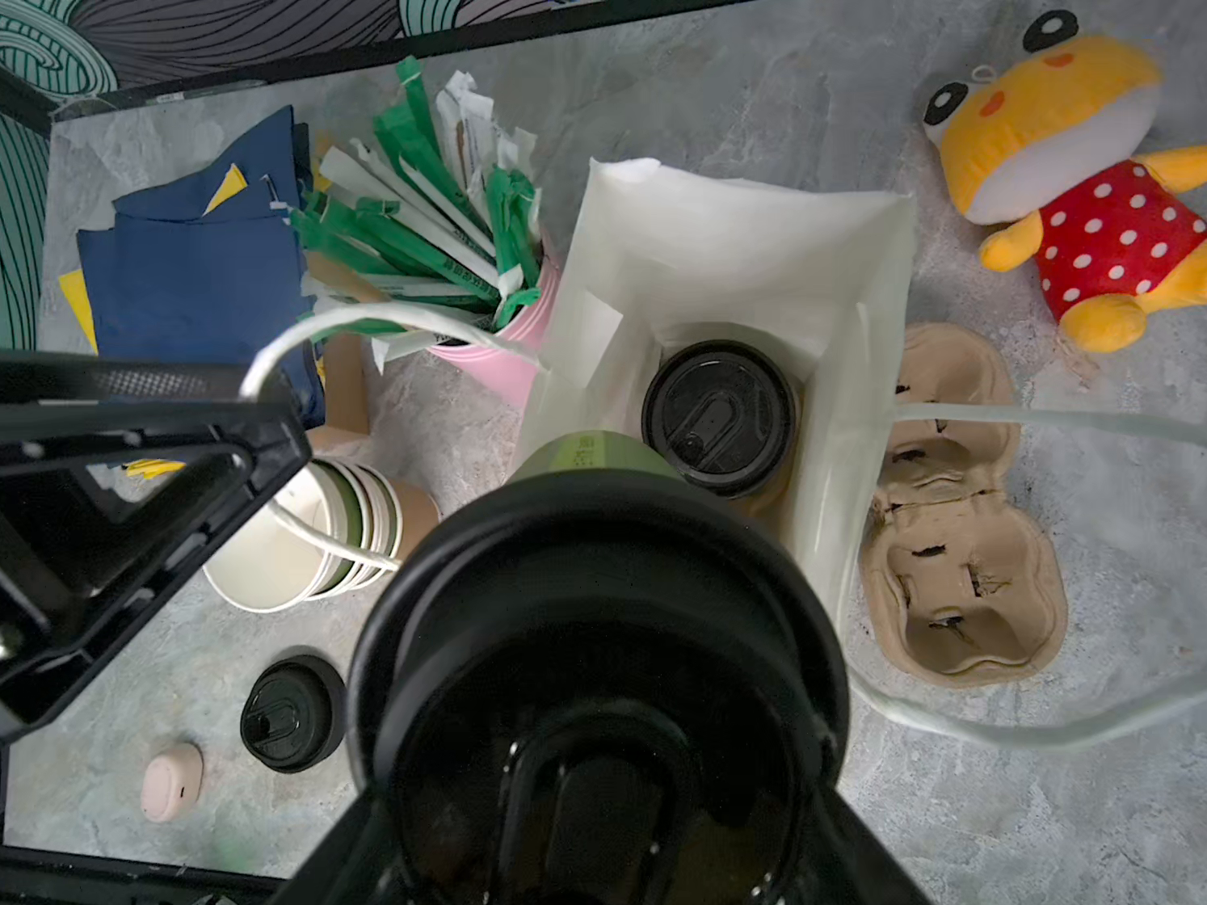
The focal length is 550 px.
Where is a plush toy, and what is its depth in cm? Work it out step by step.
Location: (1034, 136)
Endpoints: (1008, 71), (1176, 307)
Size in pixels = sqrt((1176 - 1008)^2 + (307 - 71)^2) = 290 px
Physical size: about 17.8 cm
Distance = focal length * physical size / size in pixels = 550 * 17.8 / 290 = 33.8 cm
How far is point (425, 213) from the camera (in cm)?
31.5
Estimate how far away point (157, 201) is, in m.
0.486
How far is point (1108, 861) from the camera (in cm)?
37.2
